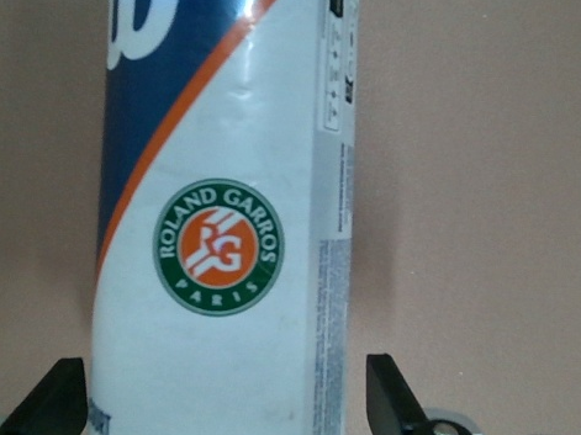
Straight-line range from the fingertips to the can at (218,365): 2.3 inches.
